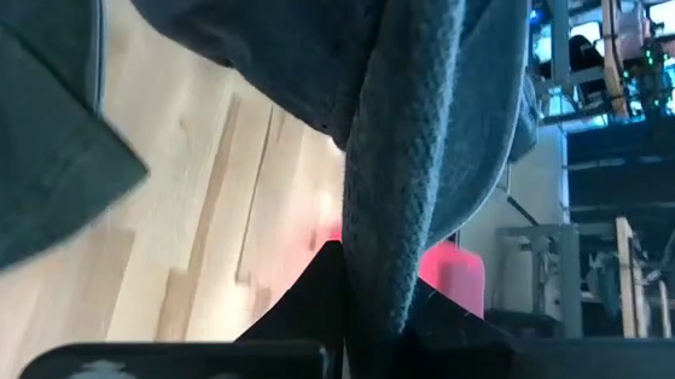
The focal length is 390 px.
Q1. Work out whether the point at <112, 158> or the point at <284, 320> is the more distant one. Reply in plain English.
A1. The point at <112, 158> lies farther out.

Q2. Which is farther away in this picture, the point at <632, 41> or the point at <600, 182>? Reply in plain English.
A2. The more distant is the point at <600, 182>.

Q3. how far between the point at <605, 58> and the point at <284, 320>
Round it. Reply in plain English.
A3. Around 3.9 m, point to point.

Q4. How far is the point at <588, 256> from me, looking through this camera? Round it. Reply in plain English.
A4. 2.8 m.

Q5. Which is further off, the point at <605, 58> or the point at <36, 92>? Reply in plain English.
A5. The point at <605, 58>, by depth.

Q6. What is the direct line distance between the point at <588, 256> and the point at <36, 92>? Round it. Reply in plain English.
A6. Around 3.3 m, point to point.

